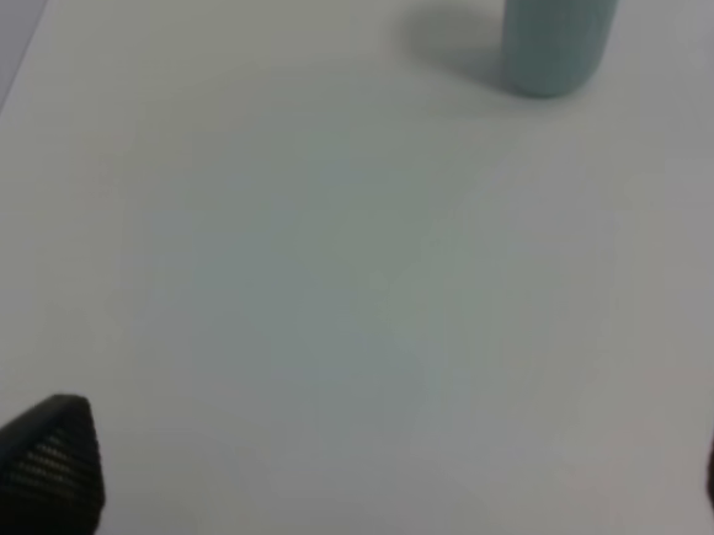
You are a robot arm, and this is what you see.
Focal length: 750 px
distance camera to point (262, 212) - 42.9 centimetres
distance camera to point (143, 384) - 36.3 centimetres
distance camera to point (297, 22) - 54.1 centimetres
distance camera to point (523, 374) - 35.0 centimetres
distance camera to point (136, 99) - 50.2 centimetres
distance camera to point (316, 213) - 42.5 centimetres
